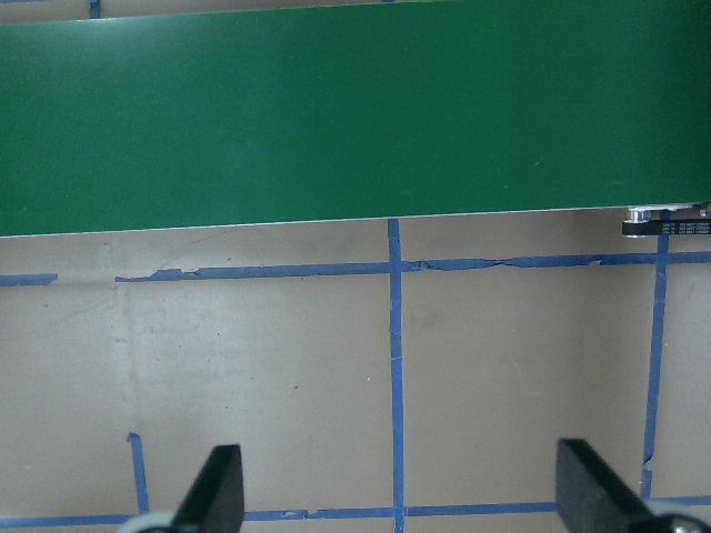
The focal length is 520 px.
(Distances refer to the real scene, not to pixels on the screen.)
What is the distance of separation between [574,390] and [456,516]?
166 millimetres

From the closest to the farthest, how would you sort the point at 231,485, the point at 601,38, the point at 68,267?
the point at 231,485
the point at 601,38
the point at 68,267

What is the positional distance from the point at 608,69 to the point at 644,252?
174mm

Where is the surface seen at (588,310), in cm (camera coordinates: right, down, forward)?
(20.7, 3.9, 46.4)

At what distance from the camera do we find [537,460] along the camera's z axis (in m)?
0.487

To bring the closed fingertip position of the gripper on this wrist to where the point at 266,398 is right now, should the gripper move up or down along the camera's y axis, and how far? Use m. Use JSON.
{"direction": "down", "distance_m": 0.064}

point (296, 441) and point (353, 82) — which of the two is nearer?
point (353, 82)

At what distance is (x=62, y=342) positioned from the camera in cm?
46.8

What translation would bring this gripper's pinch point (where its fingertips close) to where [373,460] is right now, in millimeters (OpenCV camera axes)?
(3, 125, 327)

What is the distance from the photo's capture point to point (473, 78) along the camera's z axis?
0.367 metres

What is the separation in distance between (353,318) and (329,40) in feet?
0.755

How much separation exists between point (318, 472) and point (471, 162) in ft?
1.041

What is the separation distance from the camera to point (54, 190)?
37.7 cm

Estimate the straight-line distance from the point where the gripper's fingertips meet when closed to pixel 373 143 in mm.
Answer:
258

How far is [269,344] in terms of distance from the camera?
0.469m

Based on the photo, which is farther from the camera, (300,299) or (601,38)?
(300,299)

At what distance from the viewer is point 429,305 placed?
463 millimetres

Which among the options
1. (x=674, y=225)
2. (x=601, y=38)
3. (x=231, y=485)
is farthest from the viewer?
(x=674, y=225)

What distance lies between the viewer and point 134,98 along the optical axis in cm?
37.0

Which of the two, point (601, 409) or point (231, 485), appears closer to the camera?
point (231, 485)

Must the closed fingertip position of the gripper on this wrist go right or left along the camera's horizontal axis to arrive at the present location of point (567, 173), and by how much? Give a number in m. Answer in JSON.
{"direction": "right", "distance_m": 0.139}

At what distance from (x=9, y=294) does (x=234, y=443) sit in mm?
243

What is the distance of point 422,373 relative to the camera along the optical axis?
18.65 inches

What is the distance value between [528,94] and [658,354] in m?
0.275

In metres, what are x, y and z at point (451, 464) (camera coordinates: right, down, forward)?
(0.088, 0.187, 0.488)

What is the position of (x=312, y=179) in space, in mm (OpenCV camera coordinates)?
(-33, -63, 375)

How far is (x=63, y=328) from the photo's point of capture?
46.6 centimetres
